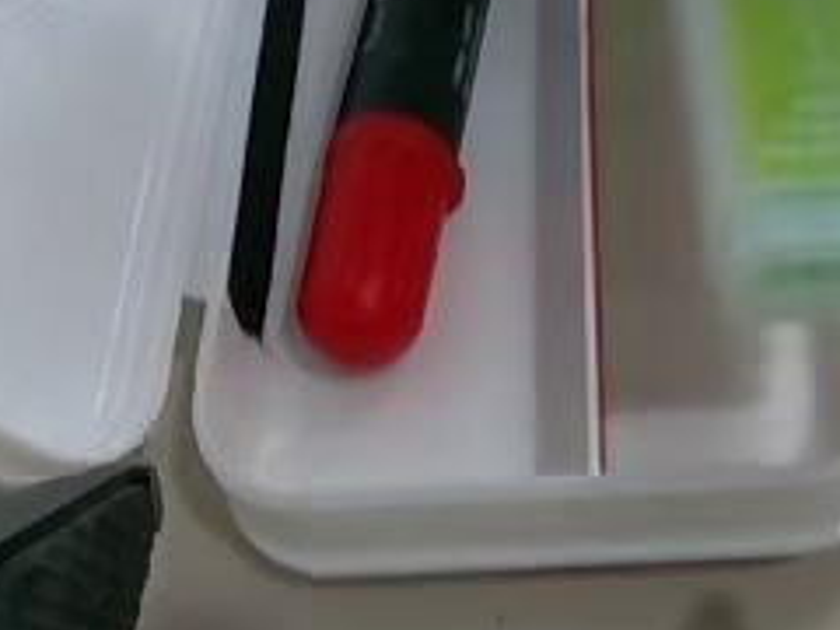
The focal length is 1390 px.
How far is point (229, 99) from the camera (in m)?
0.190
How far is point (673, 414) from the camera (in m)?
0.168
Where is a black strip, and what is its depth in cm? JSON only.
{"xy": [274, 22], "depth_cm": 20.2}
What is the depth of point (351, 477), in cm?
16.9
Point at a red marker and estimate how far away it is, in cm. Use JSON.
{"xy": [407, 50], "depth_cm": 18.8}
